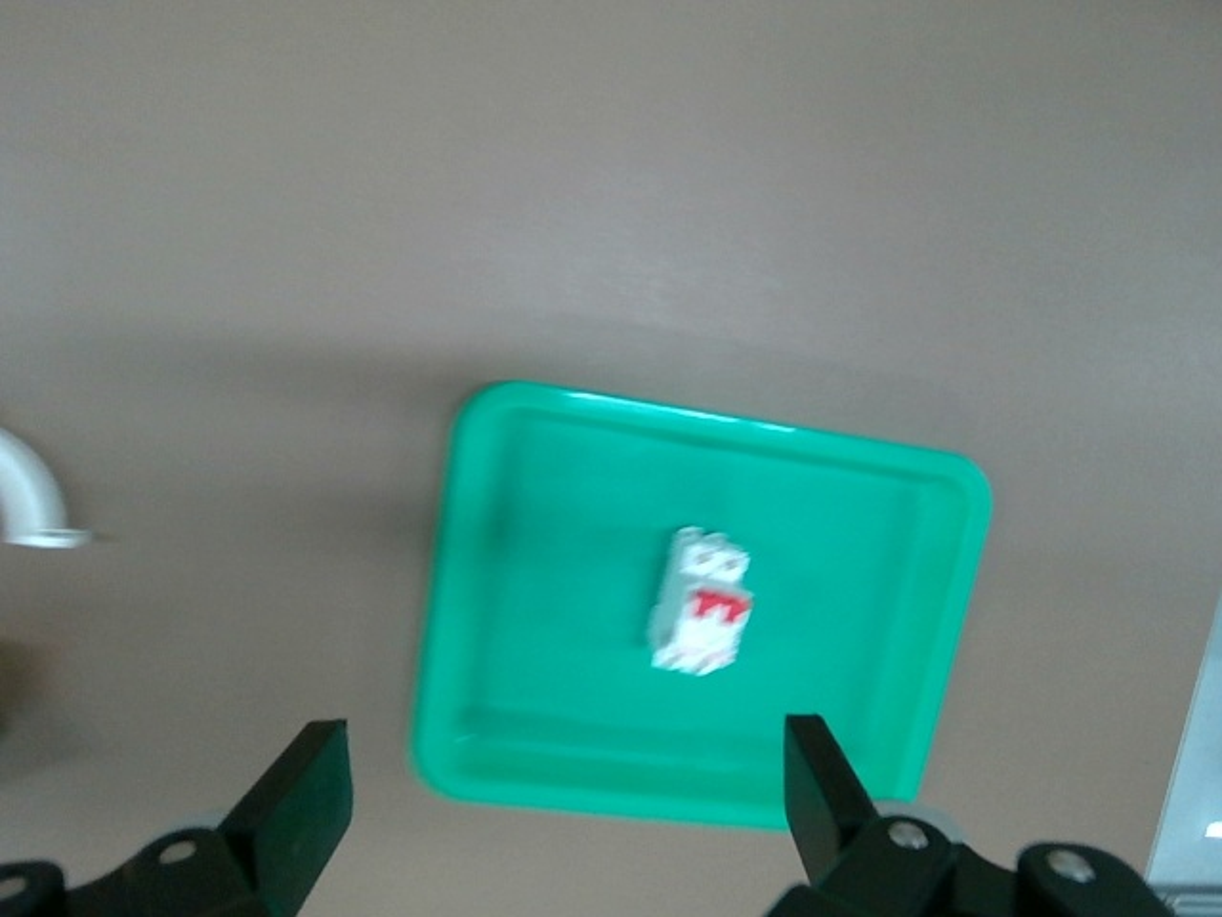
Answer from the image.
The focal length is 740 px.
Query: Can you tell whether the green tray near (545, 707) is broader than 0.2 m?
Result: yes
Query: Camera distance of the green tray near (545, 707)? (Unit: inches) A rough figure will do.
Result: That's 19 in.
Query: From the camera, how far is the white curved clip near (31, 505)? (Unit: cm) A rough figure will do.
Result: Approximately 41 cm.
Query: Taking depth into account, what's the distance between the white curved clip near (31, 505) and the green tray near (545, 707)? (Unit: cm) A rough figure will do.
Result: It's about 32 cm.
